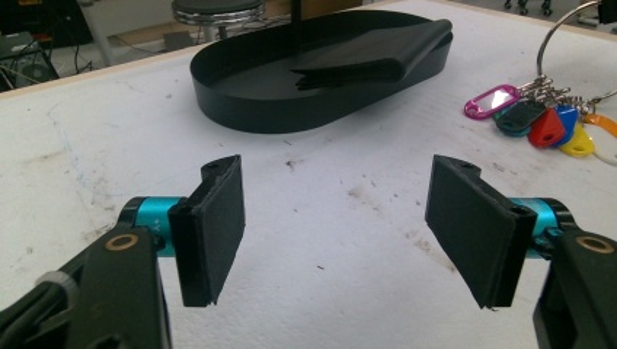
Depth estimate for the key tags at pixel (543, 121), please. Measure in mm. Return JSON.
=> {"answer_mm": 238}
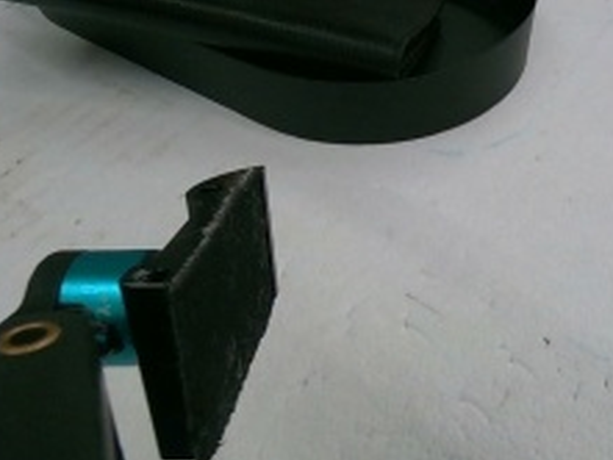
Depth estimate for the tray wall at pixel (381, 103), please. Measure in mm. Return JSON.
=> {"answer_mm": 226}
